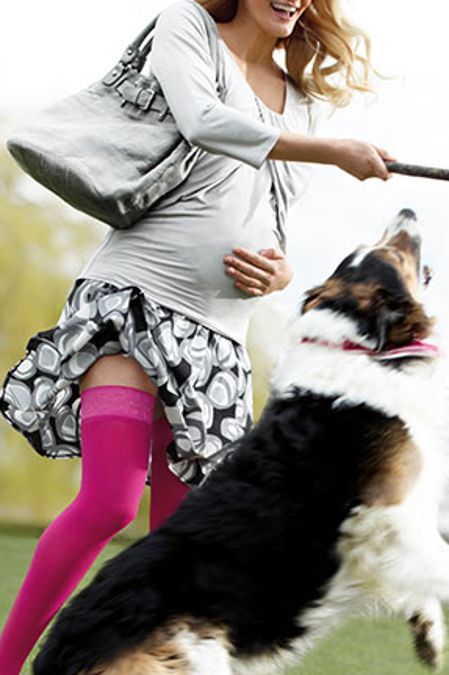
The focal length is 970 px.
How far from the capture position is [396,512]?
7.12 feet

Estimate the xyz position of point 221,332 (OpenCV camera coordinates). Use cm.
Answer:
(-1, -1, 255)

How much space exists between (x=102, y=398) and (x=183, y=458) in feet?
0.90

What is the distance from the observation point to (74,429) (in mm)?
2558

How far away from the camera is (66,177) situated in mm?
2320

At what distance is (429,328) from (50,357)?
3.22ft

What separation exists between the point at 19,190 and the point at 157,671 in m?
14.0

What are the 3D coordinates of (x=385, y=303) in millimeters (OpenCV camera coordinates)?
(417, -89, 2503)

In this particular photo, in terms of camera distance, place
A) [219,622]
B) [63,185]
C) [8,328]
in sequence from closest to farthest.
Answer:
[219,622]
[63,185]
[8,328]

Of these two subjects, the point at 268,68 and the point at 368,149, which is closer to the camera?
the point at 368,149

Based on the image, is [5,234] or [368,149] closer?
[368,149]

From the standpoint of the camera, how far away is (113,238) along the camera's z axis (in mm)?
2558

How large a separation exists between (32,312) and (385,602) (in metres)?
12.5

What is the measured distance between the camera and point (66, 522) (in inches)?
91.5

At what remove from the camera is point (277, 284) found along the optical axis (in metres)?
2.54

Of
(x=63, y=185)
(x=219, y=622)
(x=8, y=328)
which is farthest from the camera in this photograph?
(x=8, y=328)

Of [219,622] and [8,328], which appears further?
[8,328]

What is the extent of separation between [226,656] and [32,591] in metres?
0.63

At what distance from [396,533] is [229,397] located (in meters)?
0.60

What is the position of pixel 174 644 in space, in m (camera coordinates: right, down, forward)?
(-0.10, 0.61, 1.91)

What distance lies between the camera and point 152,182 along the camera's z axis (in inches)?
93.9

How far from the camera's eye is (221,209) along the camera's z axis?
2521 millimetres

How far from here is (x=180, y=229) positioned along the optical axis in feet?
8.16
